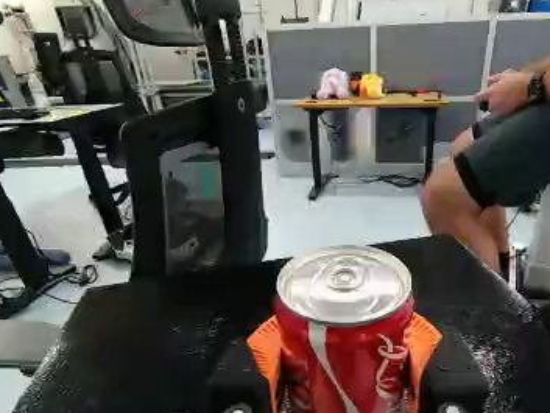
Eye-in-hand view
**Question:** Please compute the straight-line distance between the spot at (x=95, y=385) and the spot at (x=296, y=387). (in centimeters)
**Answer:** 24.1 cm

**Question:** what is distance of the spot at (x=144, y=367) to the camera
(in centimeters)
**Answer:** 33.2 cm

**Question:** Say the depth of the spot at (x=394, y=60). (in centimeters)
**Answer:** 281.1 cm

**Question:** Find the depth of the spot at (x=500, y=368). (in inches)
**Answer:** 10.3 in

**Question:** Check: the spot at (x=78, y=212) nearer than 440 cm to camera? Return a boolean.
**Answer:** true

